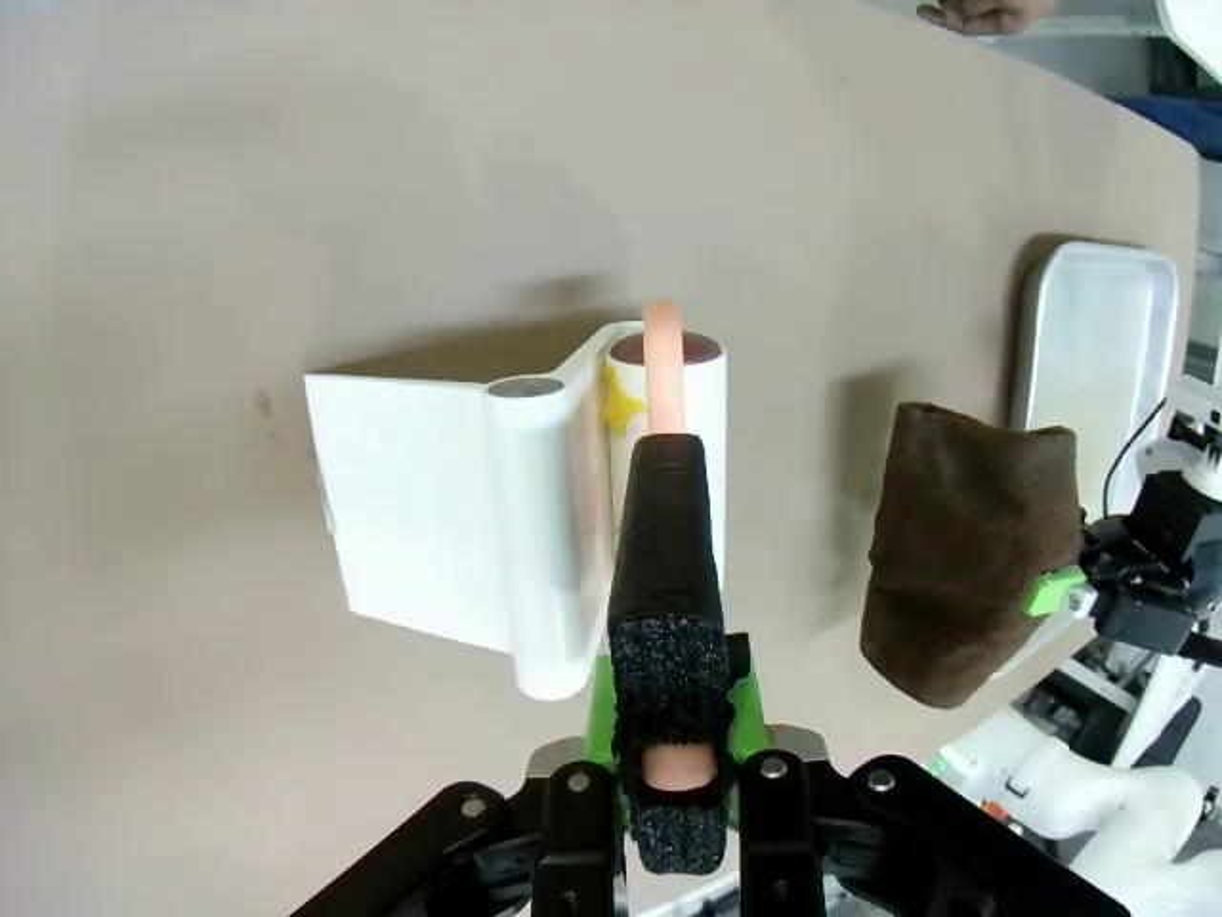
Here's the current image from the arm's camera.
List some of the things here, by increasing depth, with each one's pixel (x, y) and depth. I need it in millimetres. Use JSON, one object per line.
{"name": "white paper roll", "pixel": [537, 509], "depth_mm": 202}
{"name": "white paper roll", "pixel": [705, 371], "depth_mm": 218}
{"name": "white plastic tray", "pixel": [1098, 321], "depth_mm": 469}

